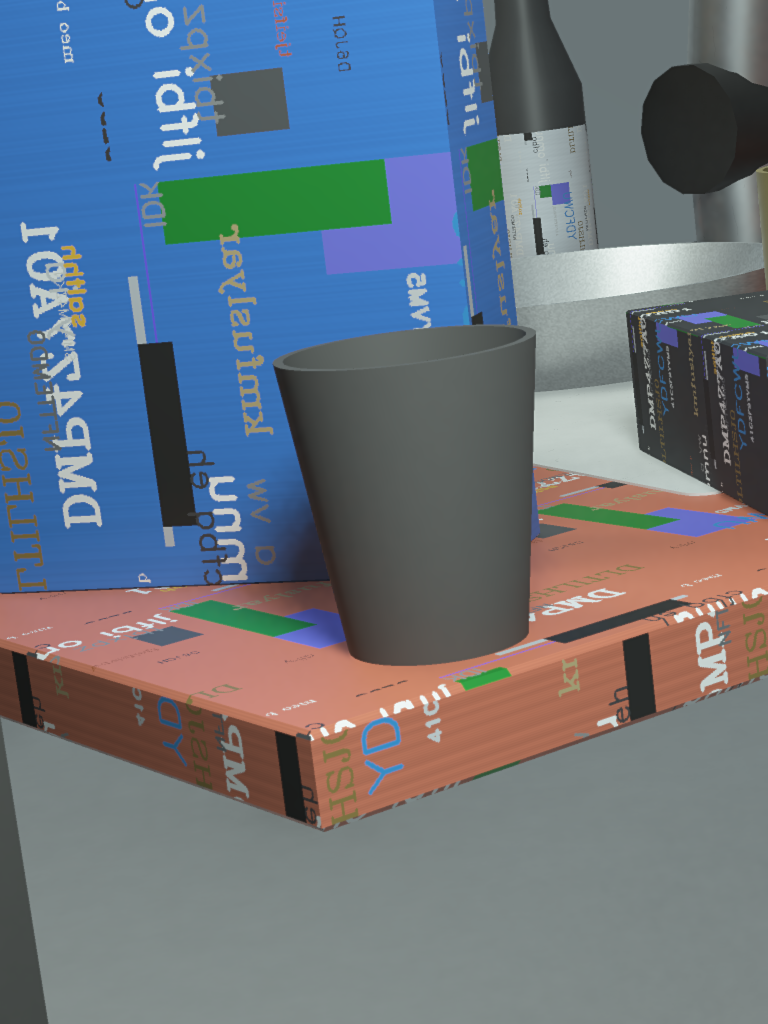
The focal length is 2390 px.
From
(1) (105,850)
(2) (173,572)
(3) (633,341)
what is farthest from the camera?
(1) (105,850)

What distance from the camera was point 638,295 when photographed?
1.14m

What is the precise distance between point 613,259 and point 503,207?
0.53 metres

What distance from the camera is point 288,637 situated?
0.75 m

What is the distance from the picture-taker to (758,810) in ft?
10.21

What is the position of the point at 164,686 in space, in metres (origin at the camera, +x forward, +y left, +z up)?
(0.712, 0.065, -0.052)

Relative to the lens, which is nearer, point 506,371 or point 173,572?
point 506,371

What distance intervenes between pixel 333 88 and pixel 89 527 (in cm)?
18.0

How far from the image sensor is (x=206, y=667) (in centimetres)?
72.8

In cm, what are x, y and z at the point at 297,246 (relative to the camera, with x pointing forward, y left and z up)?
(79.9, 2.9, 8.9)

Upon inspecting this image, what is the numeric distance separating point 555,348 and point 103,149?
384 mm

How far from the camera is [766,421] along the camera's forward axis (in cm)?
82.0

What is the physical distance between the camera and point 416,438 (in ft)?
2.22

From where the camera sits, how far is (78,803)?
348.9cm

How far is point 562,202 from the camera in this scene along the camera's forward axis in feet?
4.51

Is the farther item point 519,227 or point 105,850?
point 105,850

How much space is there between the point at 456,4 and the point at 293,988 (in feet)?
6.74

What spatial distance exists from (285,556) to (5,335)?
0.415 feet

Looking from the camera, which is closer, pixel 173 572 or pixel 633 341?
pixel 173 572

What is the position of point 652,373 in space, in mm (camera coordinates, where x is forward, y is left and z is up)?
(948, -106, 55)

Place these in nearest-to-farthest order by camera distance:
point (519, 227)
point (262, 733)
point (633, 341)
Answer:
1. point (262, 733)
2. point (633, 341)
3. point (519, 227)

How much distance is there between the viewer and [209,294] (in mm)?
813

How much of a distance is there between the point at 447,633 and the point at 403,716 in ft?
0.14
